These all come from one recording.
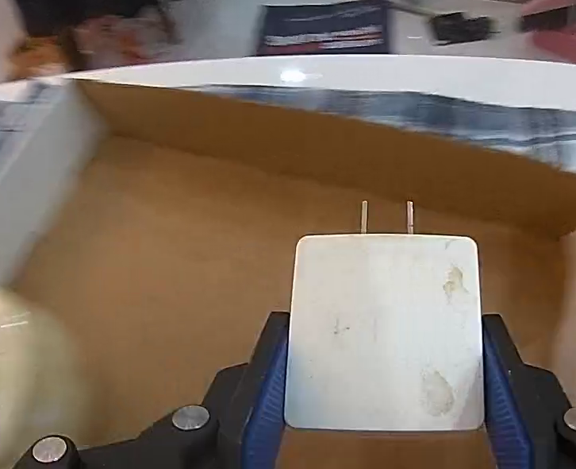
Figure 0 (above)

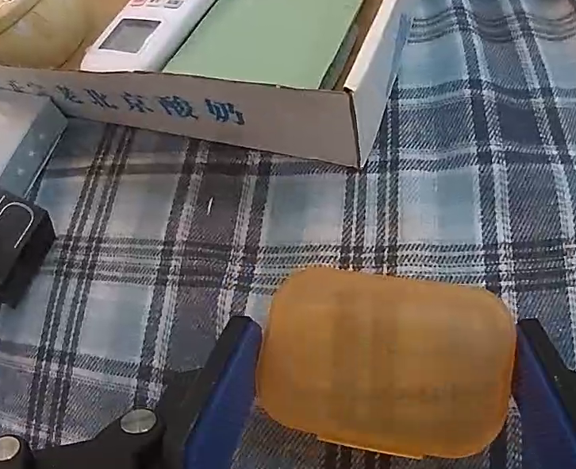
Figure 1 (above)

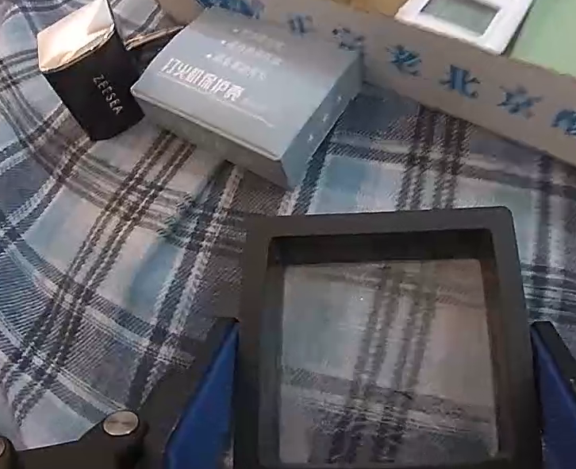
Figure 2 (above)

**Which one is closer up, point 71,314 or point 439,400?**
point 439,400

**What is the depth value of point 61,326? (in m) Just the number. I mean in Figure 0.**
0.193

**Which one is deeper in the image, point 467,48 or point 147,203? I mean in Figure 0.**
point 467,48

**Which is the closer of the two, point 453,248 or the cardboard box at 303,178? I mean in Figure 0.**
point 453,248

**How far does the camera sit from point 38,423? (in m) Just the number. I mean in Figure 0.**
0.134

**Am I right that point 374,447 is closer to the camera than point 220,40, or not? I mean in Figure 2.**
Yes.

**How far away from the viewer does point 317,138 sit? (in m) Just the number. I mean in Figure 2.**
0.150

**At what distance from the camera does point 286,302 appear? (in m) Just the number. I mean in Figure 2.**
0.137

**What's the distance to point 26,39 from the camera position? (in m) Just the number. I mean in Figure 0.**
1.583

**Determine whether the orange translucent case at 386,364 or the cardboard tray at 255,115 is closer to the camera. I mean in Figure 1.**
orange translucent case

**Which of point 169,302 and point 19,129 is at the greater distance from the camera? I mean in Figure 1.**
point 19,129

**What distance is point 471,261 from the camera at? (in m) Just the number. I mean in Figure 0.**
0.109

